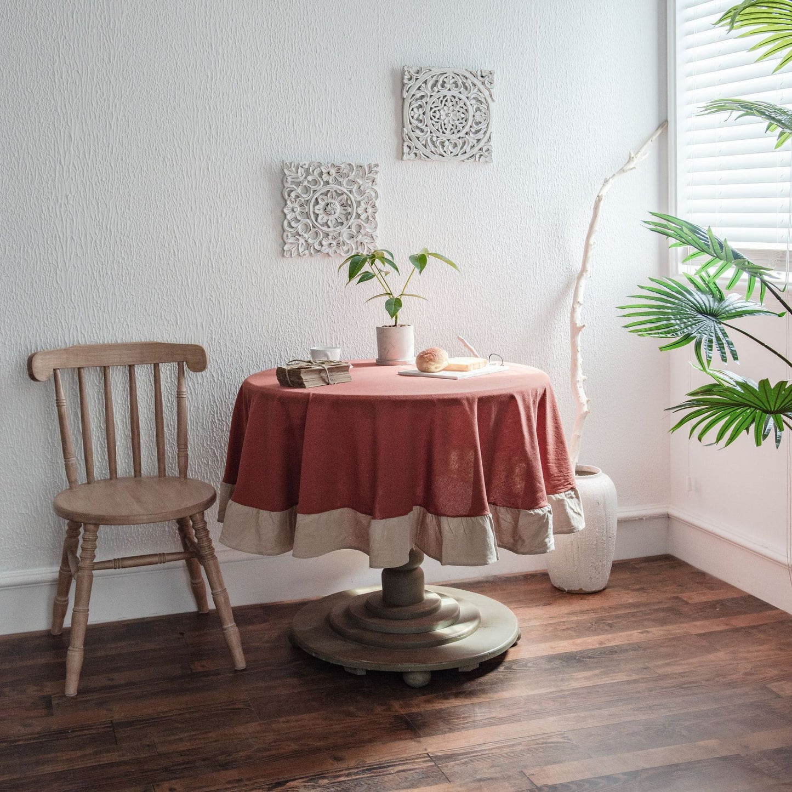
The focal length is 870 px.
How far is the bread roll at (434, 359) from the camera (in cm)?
243.0
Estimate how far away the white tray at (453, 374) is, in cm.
242.4
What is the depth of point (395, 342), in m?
2.67
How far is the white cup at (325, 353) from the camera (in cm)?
259.2
